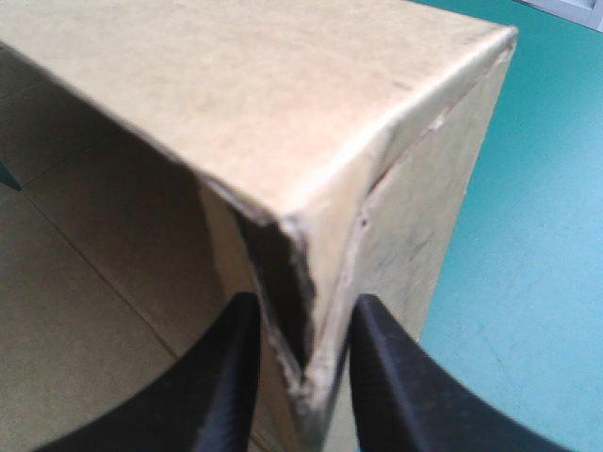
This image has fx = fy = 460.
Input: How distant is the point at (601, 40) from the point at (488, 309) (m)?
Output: Roughly 0.31 meters.
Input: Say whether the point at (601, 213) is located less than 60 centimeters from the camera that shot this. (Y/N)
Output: Y
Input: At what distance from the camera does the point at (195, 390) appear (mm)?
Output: About 75 millimeters from the camera.
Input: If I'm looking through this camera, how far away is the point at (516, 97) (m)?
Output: Estimated at 0.38 meters.
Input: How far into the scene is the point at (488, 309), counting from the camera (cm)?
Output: Around 27 centimeters.
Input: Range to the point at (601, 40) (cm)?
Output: Around 42 centimeters.
